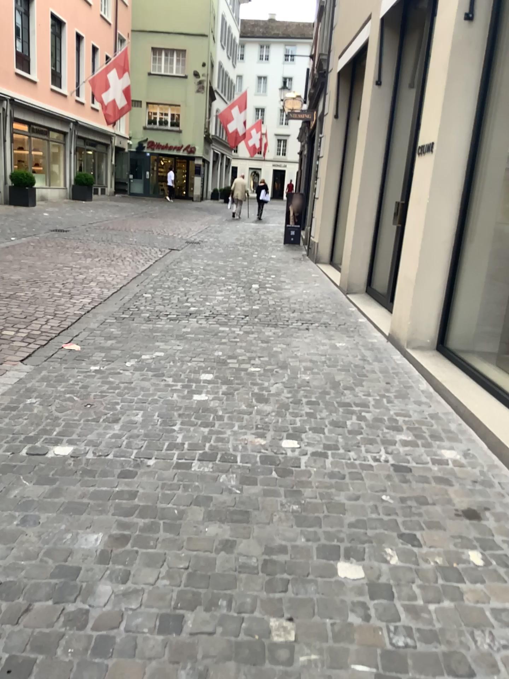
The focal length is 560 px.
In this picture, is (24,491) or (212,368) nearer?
(24,491)

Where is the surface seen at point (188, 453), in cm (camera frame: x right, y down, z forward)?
(-33, 62, 286)

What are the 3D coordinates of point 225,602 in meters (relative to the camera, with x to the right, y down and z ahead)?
(-0.09, 0.90, 1.86)

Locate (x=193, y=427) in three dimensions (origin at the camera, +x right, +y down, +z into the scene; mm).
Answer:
(-338, 535, 3158)

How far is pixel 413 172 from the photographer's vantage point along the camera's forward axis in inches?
184

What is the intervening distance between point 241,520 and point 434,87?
3.62 metres

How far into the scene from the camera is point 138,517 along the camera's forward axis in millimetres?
2309

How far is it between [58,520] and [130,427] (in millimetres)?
902

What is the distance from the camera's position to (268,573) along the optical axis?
201 centimetres

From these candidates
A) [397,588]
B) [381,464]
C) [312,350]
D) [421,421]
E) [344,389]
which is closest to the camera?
[397,588]

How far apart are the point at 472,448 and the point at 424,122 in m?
2.68

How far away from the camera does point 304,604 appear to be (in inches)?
73.5

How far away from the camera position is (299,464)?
2.81m

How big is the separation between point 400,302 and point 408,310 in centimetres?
12

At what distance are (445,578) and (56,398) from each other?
244cm

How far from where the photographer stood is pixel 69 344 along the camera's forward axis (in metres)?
4.40

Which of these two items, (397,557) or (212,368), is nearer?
(397,557)

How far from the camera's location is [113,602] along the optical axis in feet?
6.02

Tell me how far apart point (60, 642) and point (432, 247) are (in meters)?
3.86

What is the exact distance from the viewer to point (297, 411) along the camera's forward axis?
3.46m

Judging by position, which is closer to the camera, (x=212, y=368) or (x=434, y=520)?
(x=434, y=520)

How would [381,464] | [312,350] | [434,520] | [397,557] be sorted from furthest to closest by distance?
[312,350] > [381,464] > [434,520] > [397,557]

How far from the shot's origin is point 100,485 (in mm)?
2525
